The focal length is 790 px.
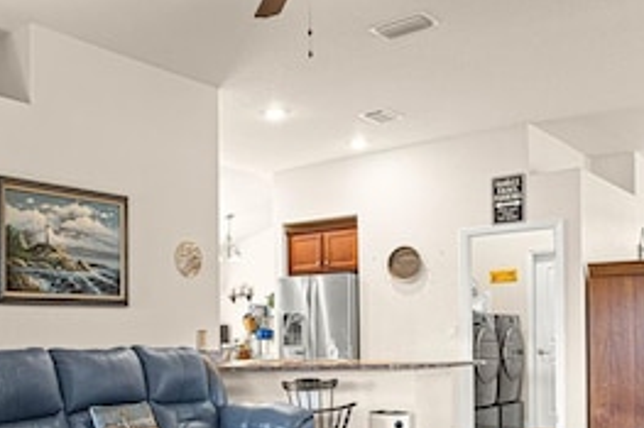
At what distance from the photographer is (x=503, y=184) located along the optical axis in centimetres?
739

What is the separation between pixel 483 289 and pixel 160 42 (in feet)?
18.6

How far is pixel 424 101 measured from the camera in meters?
6.52

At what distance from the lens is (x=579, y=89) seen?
6.46m

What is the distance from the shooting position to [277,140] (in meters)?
7.45

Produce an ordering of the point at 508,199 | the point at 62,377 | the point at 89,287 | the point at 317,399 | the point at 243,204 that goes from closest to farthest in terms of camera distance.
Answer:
the point at 62,377, the point at 89,287, the point at 317,399, the point at 508,199, the point at 243,204

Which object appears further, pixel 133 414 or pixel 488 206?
pixel 488 206

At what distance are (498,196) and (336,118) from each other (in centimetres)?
162

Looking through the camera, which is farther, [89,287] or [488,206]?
[488,206]

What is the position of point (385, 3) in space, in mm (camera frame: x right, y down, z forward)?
(301, -1109, 4604)

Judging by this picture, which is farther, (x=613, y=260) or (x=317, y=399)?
(x=613, y=260)

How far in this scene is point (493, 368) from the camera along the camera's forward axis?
8347mm

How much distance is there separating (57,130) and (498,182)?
4.14m

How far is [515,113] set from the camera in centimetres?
702

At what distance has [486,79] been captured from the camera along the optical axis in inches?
239

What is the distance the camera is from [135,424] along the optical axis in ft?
13.0

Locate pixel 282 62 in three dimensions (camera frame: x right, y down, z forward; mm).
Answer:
(-288, -979, 5423)

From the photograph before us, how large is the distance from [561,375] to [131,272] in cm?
408

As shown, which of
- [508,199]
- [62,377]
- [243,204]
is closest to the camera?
[62,377]

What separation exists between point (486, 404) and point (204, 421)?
14.4ft

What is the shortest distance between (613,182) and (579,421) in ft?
8.76

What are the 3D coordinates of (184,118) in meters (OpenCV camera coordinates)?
(-0.96, -0.66, 5.54)

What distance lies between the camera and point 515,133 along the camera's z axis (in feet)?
24.2
